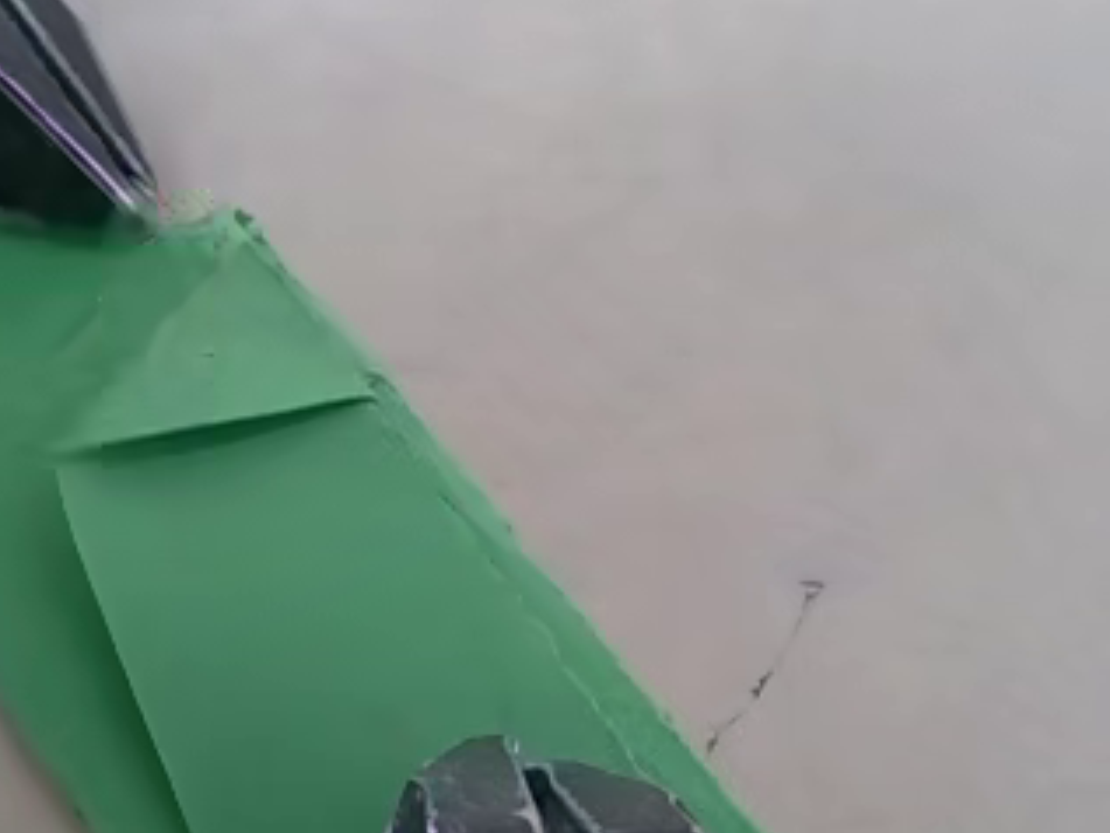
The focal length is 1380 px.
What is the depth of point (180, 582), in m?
0.127
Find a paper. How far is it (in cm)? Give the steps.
Position in the image: (232, 593)
Edges: (71, 798), (461, 472)
Span in the image = sqrt((461 - 71)**2 + (798 - 472)**2) = 508 px
Actual span ~ 4.7 cm
Depth = focal length * actual span / span in the image = 1380 * 4.7 / 508 = 12.8 cm
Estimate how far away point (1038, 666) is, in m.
0.118
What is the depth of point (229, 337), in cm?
14.3
